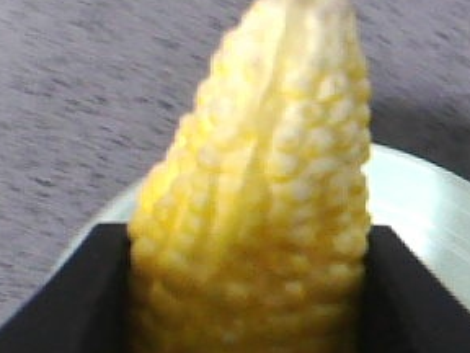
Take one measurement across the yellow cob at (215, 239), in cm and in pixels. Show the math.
Real span ≈ 3.2 cm
Opposite edges: (131, 236), (364, 245)
Span in the image = √((364 − 131)² + (245 − 236)²) = 233 px
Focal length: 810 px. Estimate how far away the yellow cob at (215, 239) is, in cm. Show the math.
Distance from the camera = focal length × real span / span in the image = 810 × 3.2 / 233 = 11.1 cm
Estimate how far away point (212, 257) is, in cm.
10.3
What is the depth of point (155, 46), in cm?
29.1
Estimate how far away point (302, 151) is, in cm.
10.4
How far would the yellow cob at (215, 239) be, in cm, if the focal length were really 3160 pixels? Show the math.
Distance from the camera = focal length × real span / span in the image = 3160 × 3.2 / 233 = 43.4 cm
